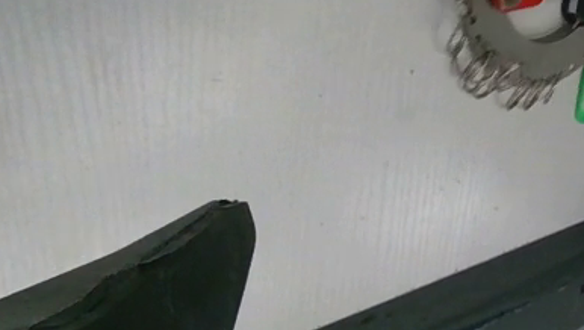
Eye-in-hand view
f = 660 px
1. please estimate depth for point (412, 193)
~35.8 cm
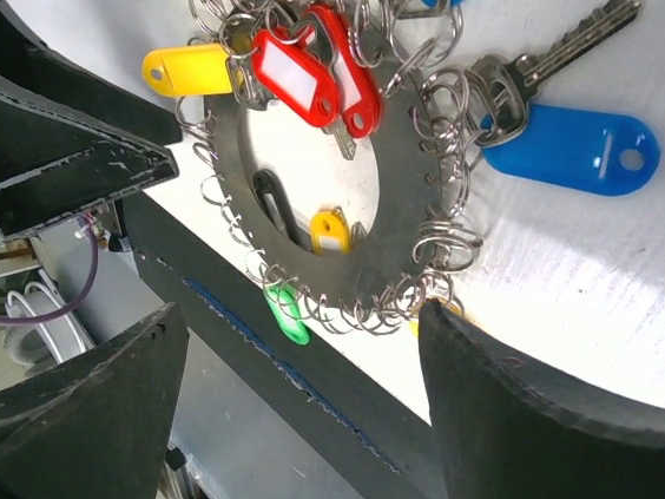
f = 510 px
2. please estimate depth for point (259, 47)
~19.7 cm
